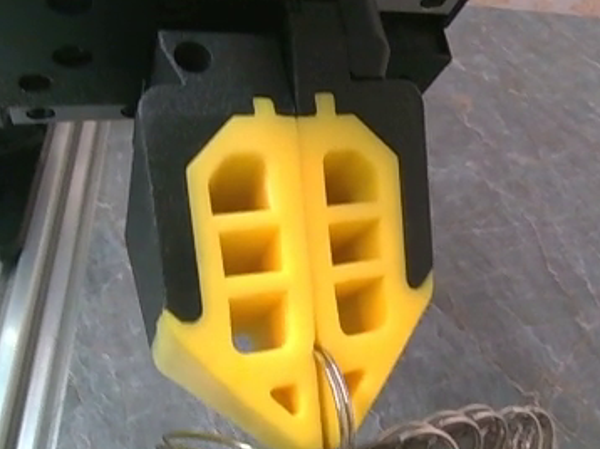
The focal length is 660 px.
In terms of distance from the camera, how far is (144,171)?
0.112m

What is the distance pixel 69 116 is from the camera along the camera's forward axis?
0.145 meters

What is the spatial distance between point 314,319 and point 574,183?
41.5 centimetres

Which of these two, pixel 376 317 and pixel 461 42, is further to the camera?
pixel 461 42

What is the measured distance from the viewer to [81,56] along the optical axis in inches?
5.03

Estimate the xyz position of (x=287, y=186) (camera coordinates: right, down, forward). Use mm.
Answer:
(-2, -7, 117)

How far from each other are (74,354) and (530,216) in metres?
0.301

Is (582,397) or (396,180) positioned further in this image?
(582,397)

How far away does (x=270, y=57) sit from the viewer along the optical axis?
0.123 meters

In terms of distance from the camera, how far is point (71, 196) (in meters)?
0.423

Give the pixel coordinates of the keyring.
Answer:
(486,431)

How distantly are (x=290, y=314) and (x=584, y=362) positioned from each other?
304mm

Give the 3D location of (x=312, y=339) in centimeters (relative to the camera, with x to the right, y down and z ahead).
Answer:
(0.2, 2.1, 11.8)

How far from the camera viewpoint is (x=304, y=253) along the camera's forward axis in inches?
4.65

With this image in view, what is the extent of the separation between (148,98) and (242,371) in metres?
0.048

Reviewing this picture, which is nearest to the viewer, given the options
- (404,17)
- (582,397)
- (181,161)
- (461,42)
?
(181,161)

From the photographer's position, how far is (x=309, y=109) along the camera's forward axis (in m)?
0.120

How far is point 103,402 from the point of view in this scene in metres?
0.329
